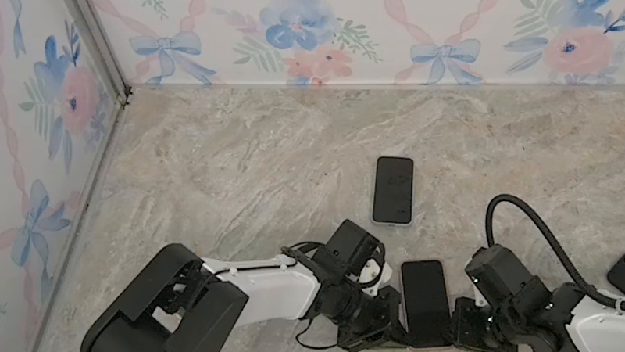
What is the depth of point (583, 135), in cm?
116.1
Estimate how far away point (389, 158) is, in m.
1.121
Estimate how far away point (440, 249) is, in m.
1.000
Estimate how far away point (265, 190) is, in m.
1.071
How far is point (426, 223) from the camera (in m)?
1.030
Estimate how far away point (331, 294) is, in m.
0.669
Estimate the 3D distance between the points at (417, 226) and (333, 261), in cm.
29.8
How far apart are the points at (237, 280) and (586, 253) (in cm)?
67.4
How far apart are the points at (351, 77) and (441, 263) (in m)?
0.472
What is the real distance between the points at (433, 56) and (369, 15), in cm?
17.1
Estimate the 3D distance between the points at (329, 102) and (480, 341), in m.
0.598
